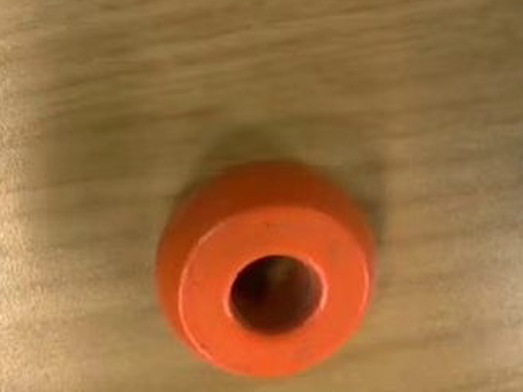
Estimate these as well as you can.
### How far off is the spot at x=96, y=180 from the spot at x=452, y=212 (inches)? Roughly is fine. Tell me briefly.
roughly 3 inches

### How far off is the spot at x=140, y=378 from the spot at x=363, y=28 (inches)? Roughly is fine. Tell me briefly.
roughly 4 inches

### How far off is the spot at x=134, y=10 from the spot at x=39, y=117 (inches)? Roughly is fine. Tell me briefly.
roughly 1 inch

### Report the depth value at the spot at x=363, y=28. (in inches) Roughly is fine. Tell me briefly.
5 inches, roughly.

